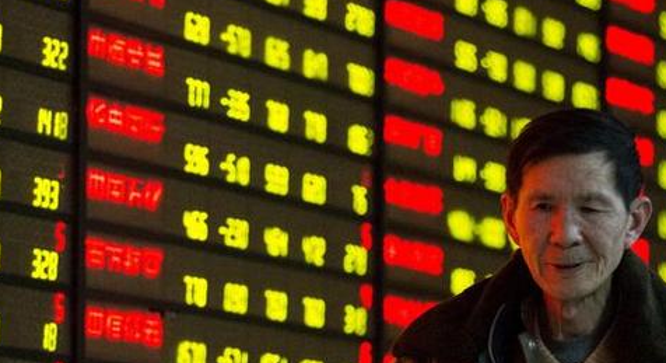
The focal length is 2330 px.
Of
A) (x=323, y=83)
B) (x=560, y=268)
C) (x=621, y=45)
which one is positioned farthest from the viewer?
(x=621, y=45)

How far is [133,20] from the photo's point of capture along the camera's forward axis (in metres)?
7.10

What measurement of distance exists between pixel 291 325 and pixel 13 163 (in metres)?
1.35

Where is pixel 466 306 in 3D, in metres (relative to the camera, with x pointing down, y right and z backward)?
(0.16, 0.17, -3.02)

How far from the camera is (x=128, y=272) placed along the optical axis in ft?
22.9

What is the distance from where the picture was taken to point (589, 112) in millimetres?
2829

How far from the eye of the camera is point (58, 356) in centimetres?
673

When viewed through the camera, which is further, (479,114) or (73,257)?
(479,114)

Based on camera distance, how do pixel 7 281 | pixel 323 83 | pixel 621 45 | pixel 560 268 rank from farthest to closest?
1. pixel 621 45
2. pixel 323 83
3. pixel 7 281
4. pixel 560 268

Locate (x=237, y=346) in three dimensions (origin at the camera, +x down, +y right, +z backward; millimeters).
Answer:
(523, -303, -7388)

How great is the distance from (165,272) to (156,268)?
5 cm

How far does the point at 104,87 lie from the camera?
6951 millimetres

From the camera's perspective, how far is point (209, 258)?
728cm

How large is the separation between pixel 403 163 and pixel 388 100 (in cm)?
23

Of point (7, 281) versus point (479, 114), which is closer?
point (7, 281)

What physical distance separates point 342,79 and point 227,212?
0.81 meters

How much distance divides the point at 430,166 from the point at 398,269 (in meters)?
0.42

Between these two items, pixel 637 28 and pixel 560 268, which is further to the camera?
pixel 637 28

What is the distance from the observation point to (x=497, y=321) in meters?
2.96

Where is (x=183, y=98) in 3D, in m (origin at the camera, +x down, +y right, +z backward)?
(-0.26, -0.46, -7.26)

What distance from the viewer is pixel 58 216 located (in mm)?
6768

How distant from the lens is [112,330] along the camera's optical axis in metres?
6.92

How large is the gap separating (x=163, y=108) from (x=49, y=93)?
496mm
